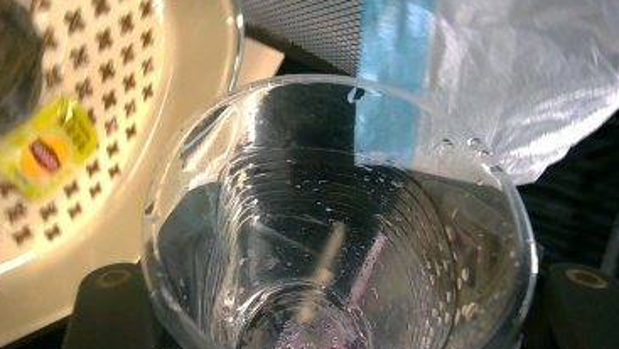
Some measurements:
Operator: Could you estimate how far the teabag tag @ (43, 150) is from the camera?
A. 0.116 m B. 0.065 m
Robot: A
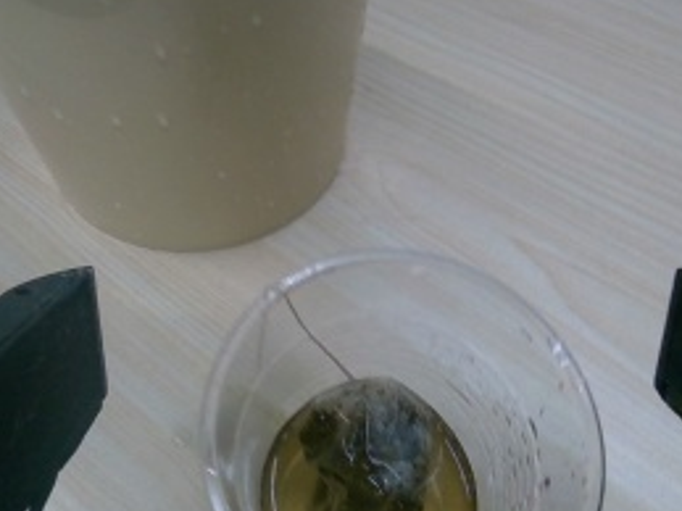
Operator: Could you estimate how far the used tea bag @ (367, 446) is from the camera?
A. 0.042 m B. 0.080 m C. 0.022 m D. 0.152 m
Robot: D
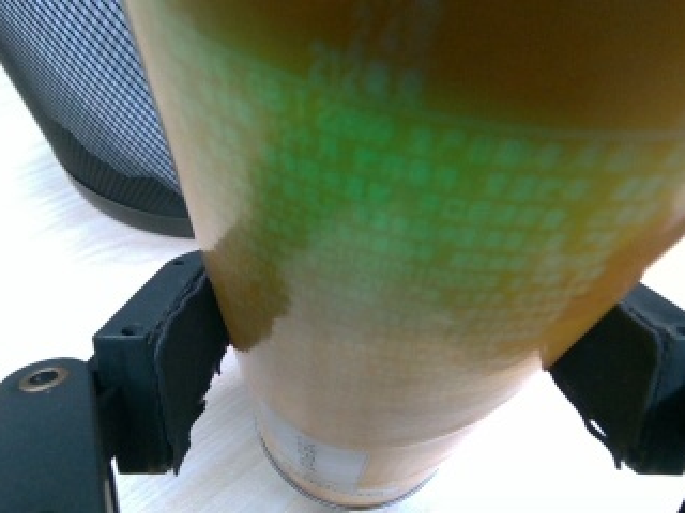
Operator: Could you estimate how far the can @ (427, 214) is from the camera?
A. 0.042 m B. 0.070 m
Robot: A
